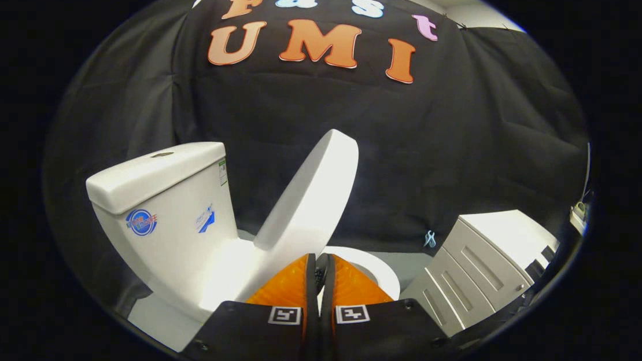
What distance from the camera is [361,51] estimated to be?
80.8cm

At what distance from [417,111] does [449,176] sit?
0.603 metres

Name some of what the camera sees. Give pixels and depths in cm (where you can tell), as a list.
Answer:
- white cabinet [482,271]
- white lid [314,196]
- small pale blue clip [430,240]: 137.1 cm

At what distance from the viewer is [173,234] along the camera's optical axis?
0.247m

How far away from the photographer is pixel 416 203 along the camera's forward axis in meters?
1.229

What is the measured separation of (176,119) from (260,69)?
0.655 meters

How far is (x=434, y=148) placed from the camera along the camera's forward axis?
41.92 inches

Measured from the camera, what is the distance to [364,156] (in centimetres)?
108.6

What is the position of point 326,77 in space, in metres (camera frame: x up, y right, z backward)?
(0.657, 0.032, -0.885)

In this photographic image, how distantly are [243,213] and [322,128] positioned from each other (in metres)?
0.869

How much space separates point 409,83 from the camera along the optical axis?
896 mm

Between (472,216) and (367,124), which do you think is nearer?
(472,216)

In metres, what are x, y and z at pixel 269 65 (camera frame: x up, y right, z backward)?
(0.755, -0.292, -0.837)

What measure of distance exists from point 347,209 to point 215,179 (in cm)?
94.2

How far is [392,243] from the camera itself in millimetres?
1355

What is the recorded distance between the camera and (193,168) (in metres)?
0.317

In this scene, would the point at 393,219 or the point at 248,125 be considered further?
the point at 393,219

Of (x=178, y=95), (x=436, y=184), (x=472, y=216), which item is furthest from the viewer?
(x=436, y=184)
